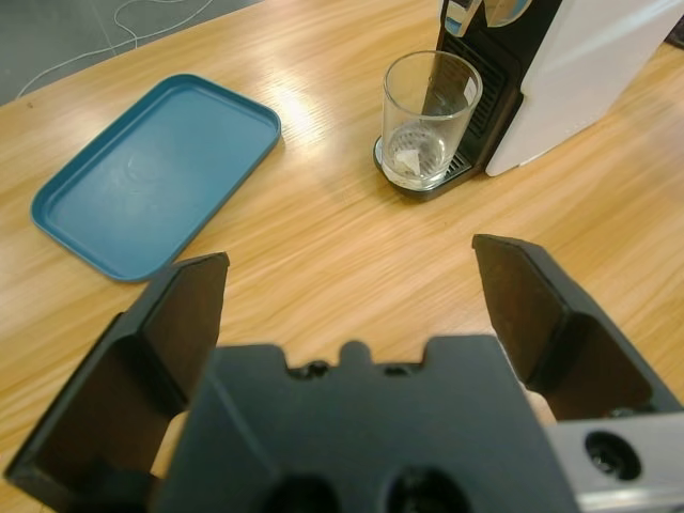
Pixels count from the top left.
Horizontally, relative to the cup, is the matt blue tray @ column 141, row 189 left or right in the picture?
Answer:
left
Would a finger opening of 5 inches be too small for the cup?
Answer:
no
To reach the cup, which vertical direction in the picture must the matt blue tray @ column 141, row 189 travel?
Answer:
up
